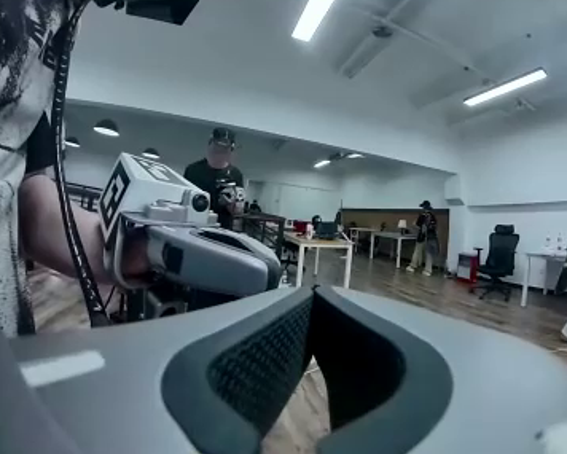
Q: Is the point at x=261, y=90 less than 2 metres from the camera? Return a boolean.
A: False
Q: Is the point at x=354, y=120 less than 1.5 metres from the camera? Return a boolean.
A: False
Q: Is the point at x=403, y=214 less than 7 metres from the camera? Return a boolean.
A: True
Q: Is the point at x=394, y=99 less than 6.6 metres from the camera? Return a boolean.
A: True
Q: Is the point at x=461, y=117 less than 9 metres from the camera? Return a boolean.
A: True
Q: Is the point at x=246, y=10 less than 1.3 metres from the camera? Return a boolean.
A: False
